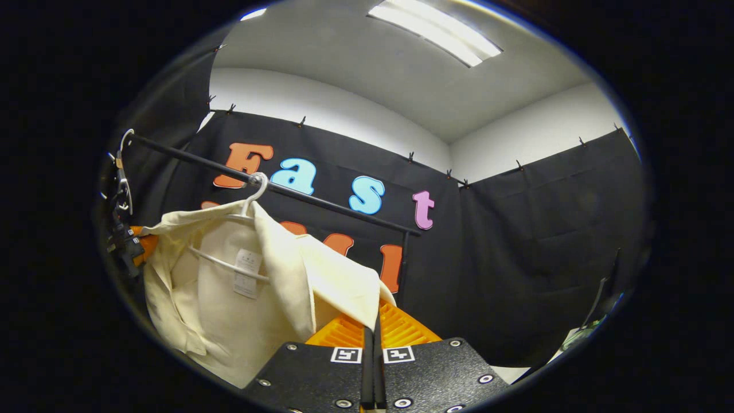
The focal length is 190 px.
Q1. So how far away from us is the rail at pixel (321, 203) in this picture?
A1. approximately 0.39 m

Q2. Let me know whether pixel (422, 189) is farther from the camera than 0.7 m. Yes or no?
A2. yes

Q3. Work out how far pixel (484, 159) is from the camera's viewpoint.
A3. approximately 2.01 m

